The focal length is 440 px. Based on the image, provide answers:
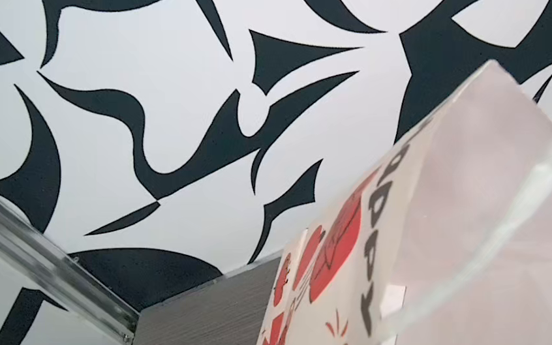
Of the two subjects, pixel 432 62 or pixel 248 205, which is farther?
pixel 248 205

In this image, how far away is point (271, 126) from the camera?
502mm

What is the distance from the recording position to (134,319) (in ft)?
2.175

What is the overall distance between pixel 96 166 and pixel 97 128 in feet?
0.157

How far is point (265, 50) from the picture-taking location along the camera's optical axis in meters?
0.456

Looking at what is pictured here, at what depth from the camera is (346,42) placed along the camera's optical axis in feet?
1.471

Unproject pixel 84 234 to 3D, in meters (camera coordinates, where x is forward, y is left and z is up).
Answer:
(0.588, 0.225, -0.072)

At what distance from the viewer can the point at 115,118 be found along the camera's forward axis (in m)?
0.498

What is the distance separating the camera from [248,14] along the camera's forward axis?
0.437 m

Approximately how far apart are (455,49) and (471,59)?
0.075 ft

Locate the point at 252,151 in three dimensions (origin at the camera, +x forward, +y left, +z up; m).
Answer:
(0.521, 0.021, 0.022)

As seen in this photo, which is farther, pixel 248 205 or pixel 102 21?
pixel 248 205

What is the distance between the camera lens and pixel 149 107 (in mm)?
492

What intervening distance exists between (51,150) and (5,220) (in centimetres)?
10.1

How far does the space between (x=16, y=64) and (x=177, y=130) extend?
0.482ft

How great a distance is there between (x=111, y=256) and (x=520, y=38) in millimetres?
552

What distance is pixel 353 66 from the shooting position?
46.3 cm

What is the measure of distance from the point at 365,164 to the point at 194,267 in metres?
0.271

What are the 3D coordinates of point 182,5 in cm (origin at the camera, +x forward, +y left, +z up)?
(43.4, 8.0, 14.2)

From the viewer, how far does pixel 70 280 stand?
60.2 cm
